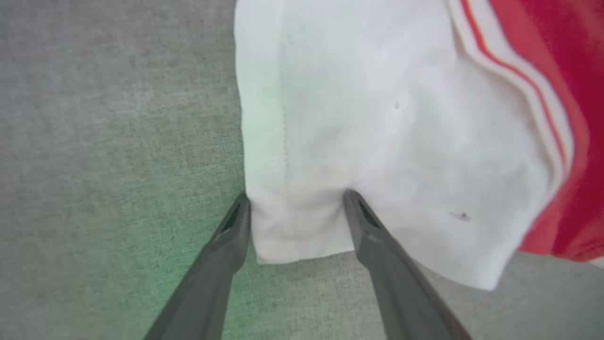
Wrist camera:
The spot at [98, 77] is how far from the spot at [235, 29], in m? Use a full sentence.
The vector from the spot at [235, 29] to the spot at [98, 77] has a length of 0.054 m.
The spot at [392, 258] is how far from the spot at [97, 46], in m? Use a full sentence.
The vector from the spot at [97, 46] to the spot at [392, 258] has a length of 0.126 m.
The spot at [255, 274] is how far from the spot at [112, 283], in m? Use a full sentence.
The vector from the spot at [112, 283] to the spot at [255, 274] has a length of 0.057 m.
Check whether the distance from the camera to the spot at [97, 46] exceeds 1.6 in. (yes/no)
yes
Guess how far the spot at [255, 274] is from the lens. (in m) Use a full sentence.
Looking through the camera, the spot at [255, 274] is about 0.097 m away.
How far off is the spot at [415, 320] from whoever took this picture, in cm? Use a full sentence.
The range from the camera to the spot at [415, 320] is 5.4 cm.
